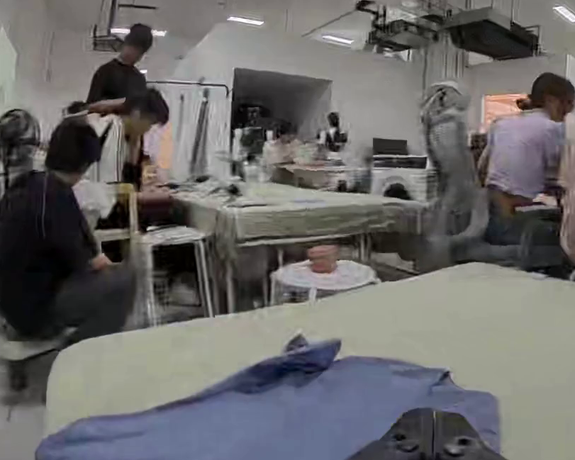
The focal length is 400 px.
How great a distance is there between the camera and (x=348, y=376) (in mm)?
551

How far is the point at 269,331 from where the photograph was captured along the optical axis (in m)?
0.760

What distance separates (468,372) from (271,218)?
4.219ft

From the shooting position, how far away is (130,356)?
669 millimetres

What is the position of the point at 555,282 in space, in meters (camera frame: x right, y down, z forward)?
(0.726, 0.150, 0.928)

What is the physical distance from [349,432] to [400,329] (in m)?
0.336

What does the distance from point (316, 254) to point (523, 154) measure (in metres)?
1.019

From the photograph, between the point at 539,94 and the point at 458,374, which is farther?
the point at 539,94

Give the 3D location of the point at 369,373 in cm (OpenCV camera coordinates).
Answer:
(10.9, 20.7, 55.2)

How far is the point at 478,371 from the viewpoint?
53.8 cm

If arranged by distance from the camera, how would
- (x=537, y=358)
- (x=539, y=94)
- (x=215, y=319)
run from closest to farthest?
(x=537, y=358) < (x=215, y=319) < (x=539, y=94)

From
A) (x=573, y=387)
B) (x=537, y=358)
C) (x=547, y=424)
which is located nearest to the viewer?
(x=547, y=424)

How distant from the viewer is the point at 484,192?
1.523m

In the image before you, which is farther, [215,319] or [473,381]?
[215,319]

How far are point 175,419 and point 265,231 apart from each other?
1.306 metres

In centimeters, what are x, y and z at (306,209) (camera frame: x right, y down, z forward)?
(8.4, -9.1, 182.8)

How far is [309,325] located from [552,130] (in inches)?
54.35

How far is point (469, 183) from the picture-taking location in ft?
5.138

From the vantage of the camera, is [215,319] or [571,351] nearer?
[571,351]

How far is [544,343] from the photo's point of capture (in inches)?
23.50

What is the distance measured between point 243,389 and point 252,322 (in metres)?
0.285

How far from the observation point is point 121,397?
0.534m

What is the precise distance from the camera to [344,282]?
3.827 feet
